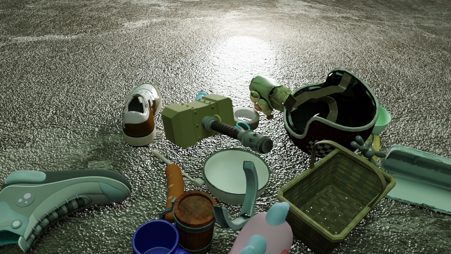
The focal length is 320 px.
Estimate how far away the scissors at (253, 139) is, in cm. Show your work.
Edges: (234, 126), (271, 149)
Physical span parallel to the image plane ≈ 12.3 cm
Apparent span = sqrt((271 - 234)^2 + (149 - 126)^2) = 44 px
Depth = focal length * physical span / apparent span = 320 * 12.3 / 44 = 89.5 cm
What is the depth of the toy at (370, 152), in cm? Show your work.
Edges: (356, 135), (383, 157)
Physical span parallel to the image plane ≈ 8.2 cm
Apparent span = sqrt((383 - 356)^2 + (157 - 135)^2) = 35 px
Depth = focal length * physical span / apparent span = 320 * 8.2 / 35 = 75.0 cm
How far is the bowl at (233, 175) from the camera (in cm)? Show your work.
Edges: (203, 175), (270, 175)
Physical span parallel to the image plane ≈ 15.5 cm
Apparent span = 270 - 203 = 67 px
Depth = focal length * physical span / apparent span = 320 * 15.5 / 67 = 74.0 cm
